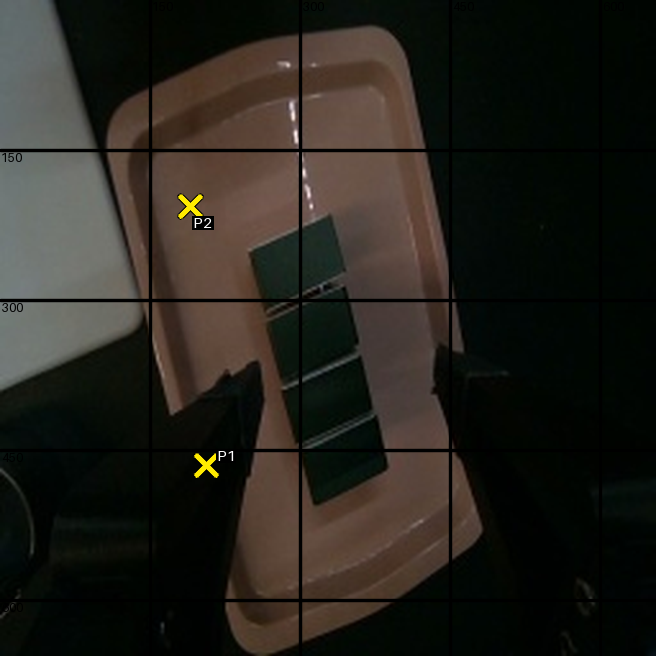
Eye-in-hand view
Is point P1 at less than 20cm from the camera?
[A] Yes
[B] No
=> [A]
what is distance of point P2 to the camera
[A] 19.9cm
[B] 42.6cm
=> [A]
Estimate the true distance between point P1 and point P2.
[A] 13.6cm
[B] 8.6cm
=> [A]
